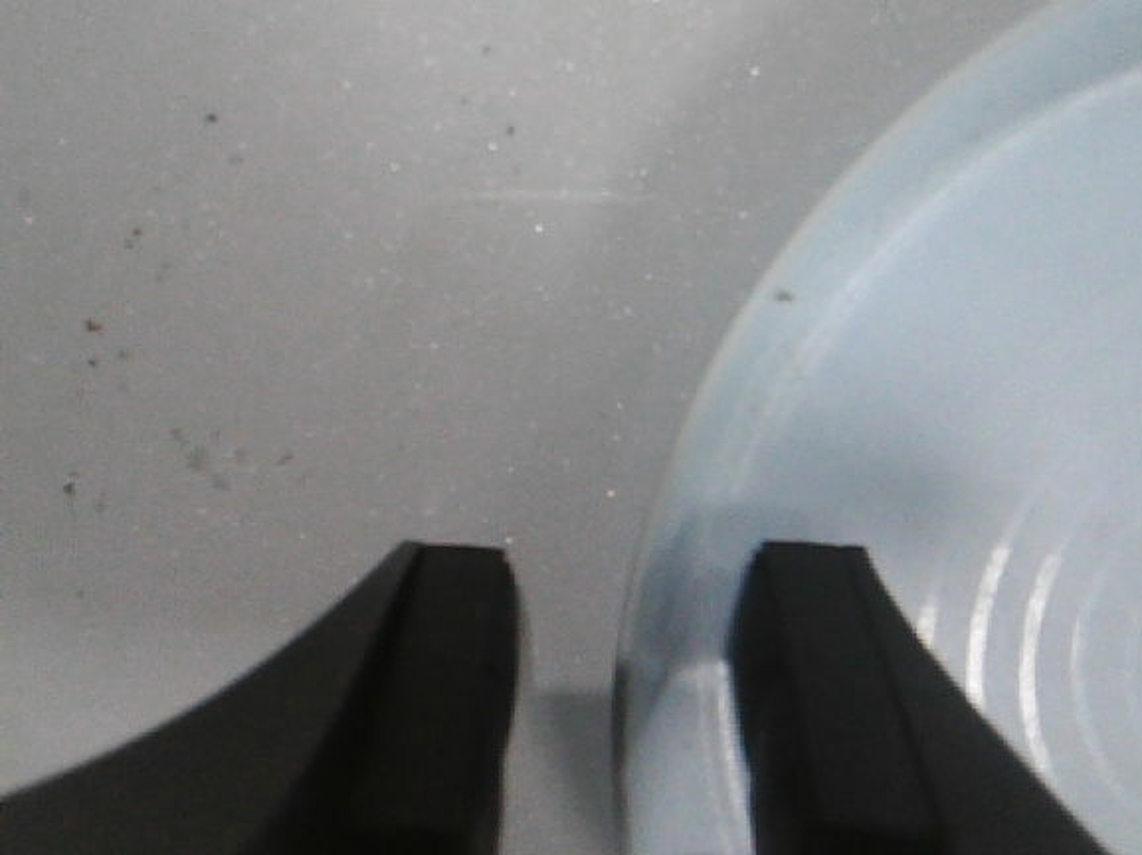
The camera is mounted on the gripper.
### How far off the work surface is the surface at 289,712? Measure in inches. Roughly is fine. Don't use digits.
two inches

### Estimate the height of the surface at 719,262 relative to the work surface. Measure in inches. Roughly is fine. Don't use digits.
zero inches

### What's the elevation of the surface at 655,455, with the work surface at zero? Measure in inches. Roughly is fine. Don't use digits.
zero inches

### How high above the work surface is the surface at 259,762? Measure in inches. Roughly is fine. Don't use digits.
two inches

